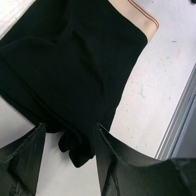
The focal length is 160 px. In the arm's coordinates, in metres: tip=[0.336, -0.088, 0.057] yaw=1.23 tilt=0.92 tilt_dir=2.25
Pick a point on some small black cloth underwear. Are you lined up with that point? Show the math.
Small black cloth underwear: pixel (68, 60)
Going straight down, the gripper lands at: (49, 116)
Error right in the image ≈ 0.025 m
Error up in the image ≈ 0.066 m
Image right, in the arm's axes = (cos(yaw), sin(yaw)) = (cos(1.23), sin(1.23)) = (0.334, 0.942)
Image up, in the arm's axes = (-sin(yaw), cos(yaw)) = (-0.942, 0.334)
Move = error right × image right + error up × image up = 0.025 × (0.334, 0.942) + 0.066 × (-0.942, 0.334) = (-0.054, 0.046) m
Target = tip + move = (0.336, -0.088) + (-0.054, 0.046) = (0.282, -0.042) m
Length of the move = √((-0.054)² + 0.046²) = 0.071 m
Lined up (within 0.02 m)? 0.071 ≥ 0.02, so no
